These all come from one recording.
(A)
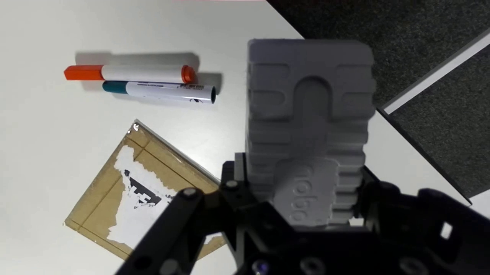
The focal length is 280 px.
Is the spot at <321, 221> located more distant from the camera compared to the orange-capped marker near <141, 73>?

no

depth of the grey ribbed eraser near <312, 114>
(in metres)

The camera sees the grey ribbed eraser near <312, 114> at a depth of 0.128 meters.

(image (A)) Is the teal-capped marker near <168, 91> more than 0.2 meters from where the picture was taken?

yes

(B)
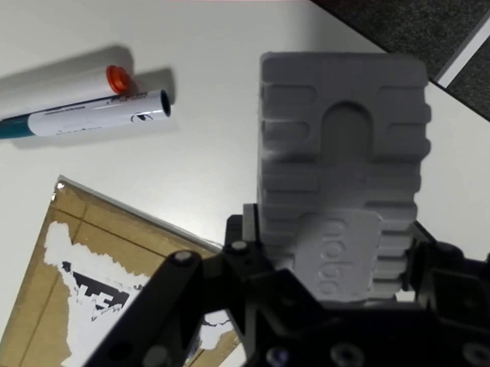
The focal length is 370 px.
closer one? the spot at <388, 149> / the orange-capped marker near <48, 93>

Of the two, the spot at <388, 149> and the orange-capped marker near <48, 93>, the one nearest the camera is the spot at <388, 149>.

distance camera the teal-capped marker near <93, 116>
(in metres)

From the lens, the teal-capped marker near <93, 116> is about 0.228 meters away.

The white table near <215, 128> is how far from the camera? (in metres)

The image puts the white table near <215, 128> at a depth of 0.246 meters.

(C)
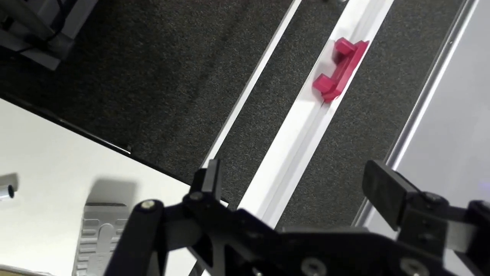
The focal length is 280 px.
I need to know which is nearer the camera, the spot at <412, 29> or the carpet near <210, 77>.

Between the carpet near <210, 77> and the spot at <412, 29>, the nearer to the camera turns out to be the carpet near <210, 77>.

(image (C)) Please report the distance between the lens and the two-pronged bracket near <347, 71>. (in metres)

The camera is separated from the two-pronged bracket near <347, 71> by 0.567 meters.

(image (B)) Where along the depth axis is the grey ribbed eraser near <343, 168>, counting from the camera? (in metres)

The image puts the grey ribbed eraser near <343, 168> at a depth of 0.126 meters.

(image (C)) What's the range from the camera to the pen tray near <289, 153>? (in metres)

The pen tray near <289, 153> sits 0.560 meters from the camera.

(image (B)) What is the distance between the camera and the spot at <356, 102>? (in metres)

The spot at <356, 102> appears at a camera distance of 0.121 meters.

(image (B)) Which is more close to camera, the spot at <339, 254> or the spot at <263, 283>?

Between the spot at <339, 254> and the spot at <263, 283>, the lens is nearest to the spot at <263, 283>.

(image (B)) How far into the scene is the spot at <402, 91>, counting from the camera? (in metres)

The z-distance from the camera to the spot at <402, 91> is 0.119 meters.

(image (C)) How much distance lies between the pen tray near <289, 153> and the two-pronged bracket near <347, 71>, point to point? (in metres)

As the crow flies, the pen tray near <289, 153> to the two-pronged bracket near <347, 71> is 0.204 meters.

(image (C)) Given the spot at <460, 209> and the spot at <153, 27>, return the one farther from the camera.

Of the pair the spot at <460, 209> and the spot at <153, 27>, the one farther out is the spot at <153, 27>.

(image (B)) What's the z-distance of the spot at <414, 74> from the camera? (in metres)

Along the camera's viewing axis, the spot at <414, 74> is 0.117 meters out.

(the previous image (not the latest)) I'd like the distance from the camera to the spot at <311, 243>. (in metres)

The distance between the lens and the spot at <311, 243> is 0.134 meters.

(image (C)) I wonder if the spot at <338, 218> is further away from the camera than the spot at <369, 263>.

yes

